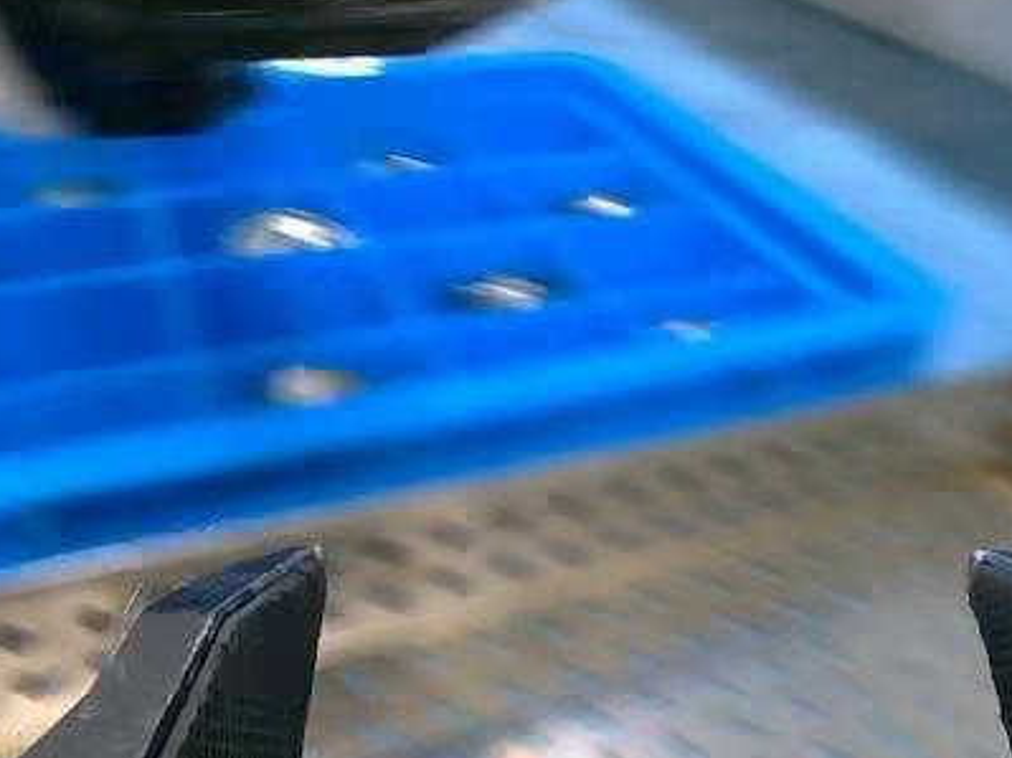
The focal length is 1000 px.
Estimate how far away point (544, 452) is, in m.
0.22
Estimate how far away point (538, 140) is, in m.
0.39
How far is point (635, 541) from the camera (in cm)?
23.4
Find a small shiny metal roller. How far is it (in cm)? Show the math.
Pixel: (275, 231)
Endpoints: (228, 235), (340, 226)
Size in pixels = √((340 − 228)² + (235 − 226)²) = 112 px
Real size ≈ 3.4 cm
Depth = focal length × real size / size in pixels = 1000 × 3.4 / 112 = 30.4 cm
